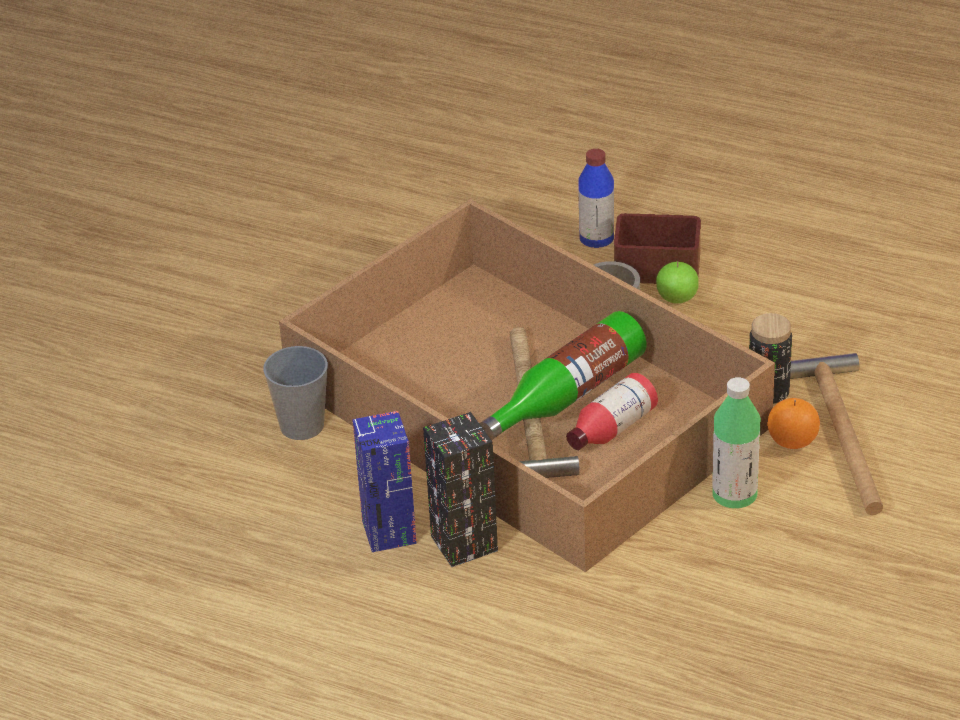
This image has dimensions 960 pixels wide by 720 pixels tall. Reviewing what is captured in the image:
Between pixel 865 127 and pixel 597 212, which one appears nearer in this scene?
pixel 597 212

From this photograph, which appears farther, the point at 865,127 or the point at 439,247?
the point at 865,127

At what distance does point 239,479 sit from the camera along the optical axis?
3615 millimetres

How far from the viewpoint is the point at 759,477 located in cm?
357.5

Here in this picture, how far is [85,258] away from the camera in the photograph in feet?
13.24

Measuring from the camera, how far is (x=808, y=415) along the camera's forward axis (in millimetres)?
3579

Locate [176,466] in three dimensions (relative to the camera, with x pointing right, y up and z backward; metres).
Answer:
(-0.435, -0.153, -3.642)

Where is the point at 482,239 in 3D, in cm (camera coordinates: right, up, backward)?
(0.4, 18.6, -392.6)

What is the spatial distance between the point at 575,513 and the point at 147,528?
2.011ft

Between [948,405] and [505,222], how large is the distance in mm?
721

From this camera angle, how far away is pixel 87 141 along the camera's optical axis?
428.8cm

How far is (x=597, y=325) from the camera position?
370.4 cm

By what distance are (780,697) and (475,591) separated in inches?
17.45

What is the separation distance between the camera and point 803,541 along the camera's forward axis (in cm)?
347.1

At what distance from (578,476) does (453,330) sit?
38.2cm

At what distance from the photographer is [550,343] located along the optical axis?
3.82 metres

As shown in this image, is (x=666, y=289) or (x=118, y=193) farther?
(x=118, y=193)

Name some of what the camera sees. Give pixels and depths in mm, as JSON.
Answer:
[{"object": "box", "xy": [385, 481], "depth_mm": 3412}, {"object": "bottle", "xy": [613, 411], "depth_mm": 3609}]
